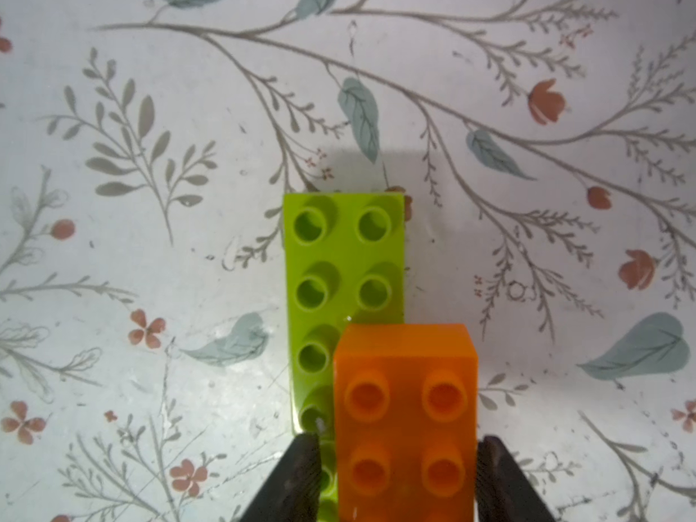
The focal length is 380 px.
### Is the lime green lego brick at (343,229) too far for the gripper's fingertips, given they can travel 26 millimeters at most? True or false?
true

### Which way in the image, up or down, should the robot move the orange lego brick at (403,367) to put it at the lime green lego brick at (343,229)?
up

